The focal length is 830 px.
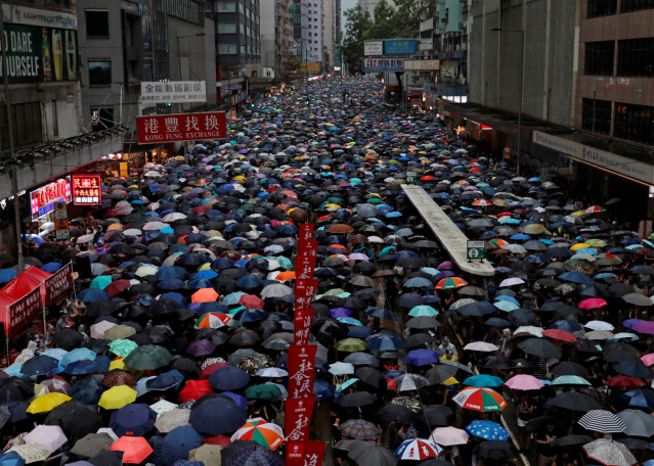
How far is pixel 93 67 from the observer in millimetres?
54771

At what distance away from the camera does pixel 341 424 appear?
1431cm

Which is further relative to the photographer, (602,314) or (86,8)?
(86,8)

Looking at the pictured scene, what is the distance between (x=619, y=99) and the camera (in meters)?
39.1

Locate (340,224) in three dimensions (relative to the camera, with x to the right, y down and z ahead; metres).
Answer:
(0.49, -0.32, 30.69)

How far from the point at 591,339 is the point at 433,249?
10332 millimetres

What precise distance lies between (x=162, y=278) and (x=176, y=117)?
48.8 feet

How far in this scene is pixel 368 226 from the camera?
100 ft

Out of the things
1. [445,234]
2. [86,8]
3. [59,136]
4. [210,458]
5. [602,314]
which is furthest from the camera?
[86,8]

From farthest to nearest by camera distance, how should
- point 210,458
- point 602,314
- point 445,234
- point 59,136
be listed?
point 59,136
point 445,234
point 602,314
point 210,458

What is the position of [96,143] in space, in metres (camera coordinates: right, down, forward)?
(-10.00, -3.89, 35.89)

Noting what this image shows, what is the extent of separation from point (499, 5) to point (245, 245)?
44.5 meters

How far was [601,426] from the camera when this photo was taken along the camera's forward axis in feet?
44.1

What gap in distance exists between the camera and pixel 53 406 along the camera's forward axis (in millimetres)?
14825

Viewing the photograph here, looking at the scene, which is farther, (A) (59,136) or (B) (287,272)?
(A) (59,136)

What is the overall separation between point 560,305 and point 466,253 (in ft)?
15.9

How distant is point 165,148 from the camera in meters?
59.9

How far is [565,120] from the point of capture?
47462 millimetres

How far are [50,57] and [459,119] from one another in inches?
1850

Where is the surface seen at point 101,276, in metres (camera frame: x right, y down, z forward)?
(-6.47, 1.25, 23.75)

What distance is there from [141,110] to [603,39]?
31985 mm

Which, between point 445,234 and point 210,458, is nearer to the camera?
point 210,458

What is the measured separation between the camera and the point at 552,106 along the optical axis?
50242 mm
